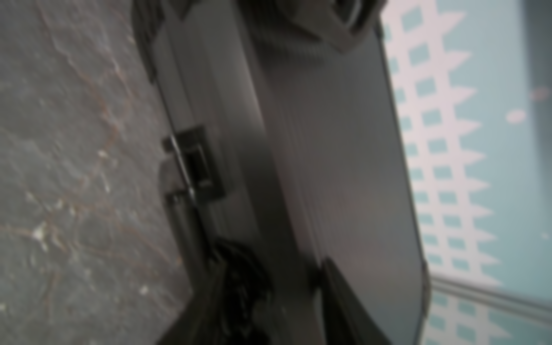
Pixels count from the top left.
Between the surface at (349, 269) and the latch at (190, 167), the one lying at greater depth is the surface at (349, 269).
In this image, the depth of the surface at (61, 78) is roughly 4.5 in.
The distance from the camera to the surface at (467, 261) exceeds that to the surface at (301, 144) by 14.8 in.
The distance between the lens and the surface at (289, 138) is 3.4 in.
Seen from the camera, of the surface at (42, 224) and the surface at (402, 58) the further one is the surface at (402, 58).
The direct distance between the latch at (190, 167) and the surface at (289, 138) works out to 2.0 in.
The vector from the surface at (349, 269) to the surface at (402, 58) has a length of 17.4 in.
